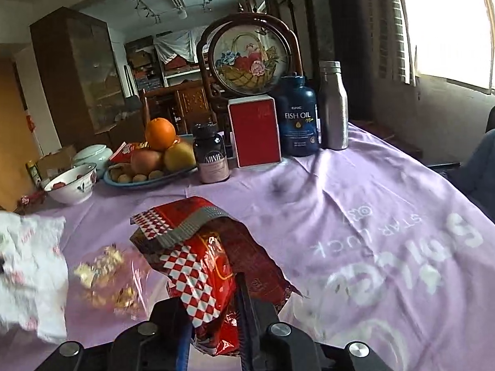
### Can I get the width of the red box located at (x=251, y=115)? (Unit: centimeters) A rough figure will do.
It's about 10 cm across.

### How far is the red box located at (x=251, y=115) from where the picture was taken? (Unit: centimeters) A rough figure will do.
Somewhere near 49 cm.

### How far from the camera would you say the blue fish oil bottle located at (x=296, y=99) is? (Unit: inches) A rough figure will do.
About 19 in.

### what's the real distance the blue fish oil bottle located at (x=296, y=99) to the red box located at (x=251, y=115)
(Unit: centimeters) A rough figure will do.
Somewhere around 10 cm.

